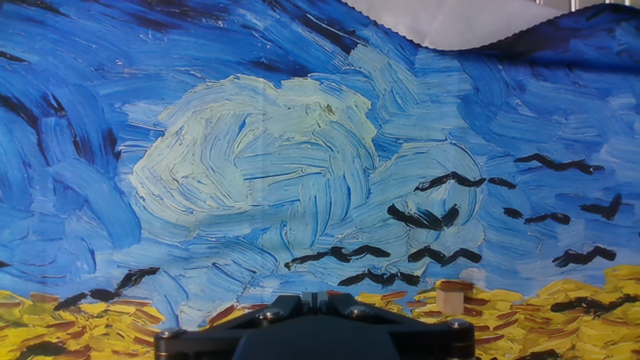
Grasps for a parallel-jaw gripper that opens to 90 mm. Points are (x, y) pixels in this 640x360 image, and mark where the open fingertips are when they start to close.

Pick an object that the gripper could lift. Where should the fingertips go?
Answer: [[427, 302], [468, 300]]

